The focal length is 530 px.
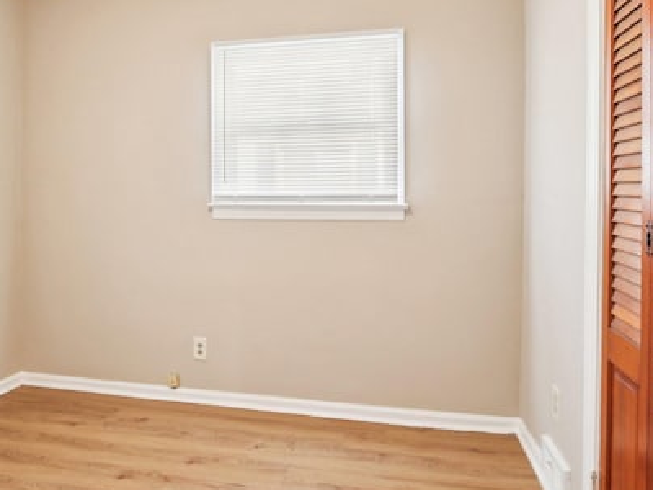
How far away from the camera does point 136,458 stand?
7.92 ft

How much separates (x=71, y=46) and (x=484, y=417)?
3.13m

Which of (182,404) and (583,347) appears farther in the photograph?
(182,404)

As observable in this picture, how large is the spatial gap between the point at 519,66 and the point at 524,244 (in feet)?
2.90

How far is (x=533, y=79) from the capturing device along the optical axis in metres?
2.50

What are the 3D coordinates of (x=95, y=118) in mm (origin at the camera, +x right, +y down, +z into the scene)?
(-1388, -759, 3019)

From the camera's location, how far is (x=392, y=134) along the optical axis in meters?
2.76

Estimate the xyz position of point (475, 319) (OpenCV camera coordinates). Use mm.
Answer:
(752, 370, 2807)

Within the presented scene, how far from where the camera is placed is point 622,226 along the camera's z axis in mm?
1573

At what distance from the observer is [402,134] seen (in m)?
2.74

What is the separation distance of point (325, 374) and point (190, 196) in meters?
1.25

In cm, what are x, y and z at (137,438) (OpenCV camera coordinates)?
(-93, 94, 261)

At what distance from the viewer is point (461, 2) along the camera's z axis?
2656 millimetres

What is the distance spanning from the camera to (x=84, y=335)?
316 centimetres

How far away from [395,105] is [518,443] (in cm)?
176

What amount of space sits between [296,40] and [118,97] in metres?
1.11

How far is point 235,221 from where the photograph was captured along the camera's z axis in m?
2.94

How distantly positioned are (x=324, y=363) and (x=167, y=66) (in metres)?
1.90

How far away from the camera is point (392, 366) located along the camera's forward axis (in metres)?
2.88

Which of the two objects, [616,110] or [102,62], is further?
[102,62]
